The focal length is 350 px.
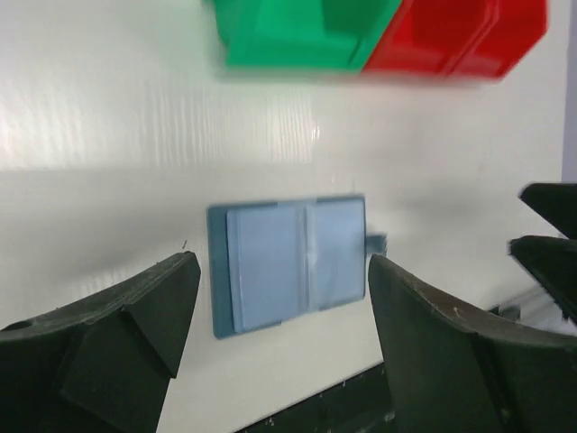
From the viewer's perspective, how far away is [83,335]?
7.0 cm

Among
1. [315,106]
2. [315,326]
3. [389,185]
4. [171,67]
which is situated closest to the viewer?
[171,67]

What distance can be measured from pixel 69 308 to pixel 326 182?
25.4cm

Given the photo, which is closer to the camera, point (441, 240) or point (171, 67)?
point (171, 67)

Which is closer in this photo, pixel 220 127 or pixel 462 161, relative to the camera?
pixel 220 127

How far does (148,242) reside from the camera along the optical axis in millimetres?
236

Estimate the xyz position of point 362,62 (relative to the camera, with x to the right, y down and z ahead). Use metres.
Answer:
(0.057, -0.127, 0.283)

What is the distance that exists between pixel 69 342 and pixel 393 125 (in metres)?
0.352

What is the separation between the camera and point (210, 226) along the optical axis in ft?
0.852

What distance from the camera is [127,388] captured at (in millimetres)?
89

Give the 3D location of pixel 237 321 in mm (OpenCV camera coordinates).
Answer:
(-43, 79, 275)

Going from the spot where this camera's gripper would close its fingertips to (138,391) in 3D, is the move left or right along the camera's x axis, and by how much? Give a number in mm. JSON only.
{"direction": "left", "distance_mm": 37}

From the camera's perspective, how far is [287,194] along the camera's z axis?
0.971 ft

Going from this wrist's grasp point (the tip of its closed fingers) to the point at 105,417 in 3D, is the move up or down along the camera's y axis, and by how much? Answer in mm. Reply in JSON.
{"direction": "down", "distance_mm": 29}

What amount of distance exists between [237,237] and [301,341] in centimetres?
11.9

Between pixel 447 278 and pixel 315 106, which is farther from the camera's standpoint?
pixel 447 278

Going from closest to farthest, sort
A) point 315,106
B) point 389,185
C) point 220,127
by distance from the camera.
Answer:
point 220,127
point 315,106
point 389,185

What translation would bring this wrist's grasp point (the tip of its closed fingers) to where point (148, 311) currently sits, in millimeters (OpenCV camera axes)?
(-37, 10, -49)

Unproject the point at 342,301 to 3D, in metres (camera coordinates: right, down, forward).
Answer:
(0.048, 0.078, 0.338)

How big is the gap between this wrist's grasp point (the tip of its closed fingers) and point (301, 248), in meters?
0.155

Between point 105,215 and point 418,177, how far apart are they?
1.028 feet

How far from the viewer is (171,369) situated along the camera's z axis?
0.119 metres

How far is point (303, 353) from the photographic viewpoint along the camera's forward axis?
321mm

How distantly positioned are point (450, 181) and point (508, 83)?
0.195 metres

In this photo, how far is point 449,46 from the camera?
0.335 metres

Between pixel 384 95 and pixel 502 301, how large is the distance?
15.16 inches

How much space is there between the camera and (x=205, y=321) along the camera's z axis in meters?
0.264
